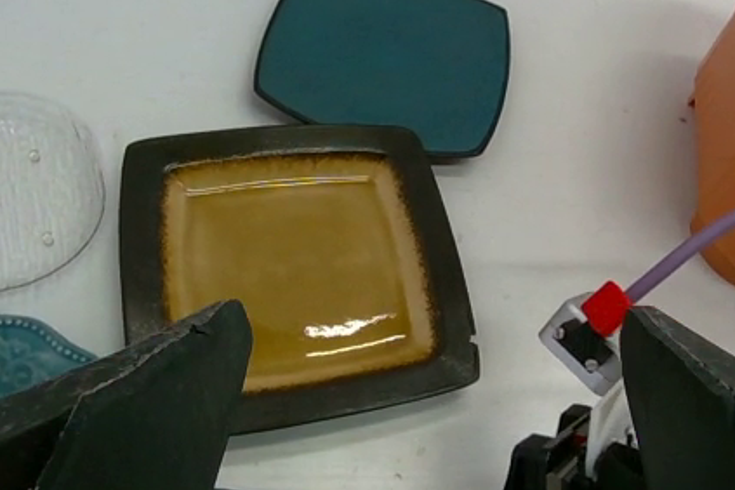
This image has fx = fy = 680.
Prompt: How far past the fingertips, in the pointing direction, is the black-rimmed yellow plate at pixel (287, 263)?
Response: 18.1 centimetres

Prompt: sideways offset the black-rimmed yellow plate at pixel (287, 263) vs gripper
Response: 10.2 centimetres left

